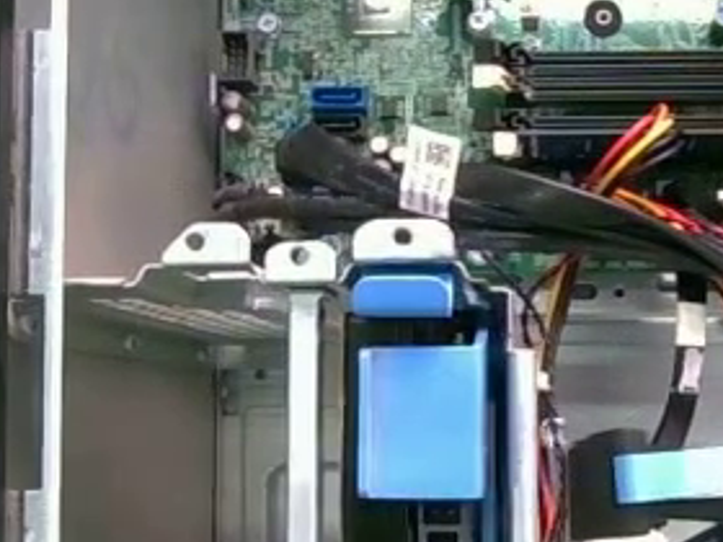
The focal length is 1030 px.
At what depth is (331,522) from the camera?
7.21 inches

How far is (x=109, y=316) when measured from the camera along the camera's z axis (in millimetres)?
240

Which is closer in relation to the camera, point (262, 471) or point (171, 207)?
point (171, 207)

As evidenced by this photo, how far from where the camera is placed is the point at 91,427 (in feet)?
0.804

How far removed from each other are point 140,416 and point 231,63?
117 millimetres

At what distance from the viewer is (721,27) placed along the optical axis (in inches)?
12.34

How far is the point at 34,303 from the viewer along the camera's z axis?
17.7cm

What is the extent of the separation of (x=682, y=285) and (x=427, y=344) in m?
0.109

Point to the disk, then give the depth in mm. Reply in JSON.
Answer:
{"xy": [429, 520], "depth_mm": 176}

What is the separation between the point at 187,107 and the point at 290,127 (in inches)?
1.21

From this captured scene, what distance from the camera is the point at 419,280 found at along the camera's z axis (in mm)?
174

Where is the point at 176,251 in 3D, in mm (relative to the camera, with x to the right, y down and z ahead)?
(-31, -3, 185)

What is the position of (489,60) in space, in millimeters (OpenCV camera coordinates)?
(38, -62, 308)

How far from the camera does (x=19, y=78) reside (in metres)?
0.182

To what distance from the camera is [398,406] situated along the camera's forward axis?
0.175 metres

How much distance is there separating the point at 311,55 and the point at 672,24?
0.370ft

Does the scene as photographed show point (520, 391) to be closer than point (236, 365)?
Yes

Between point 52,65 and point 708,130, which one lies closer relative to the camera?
point 52,65
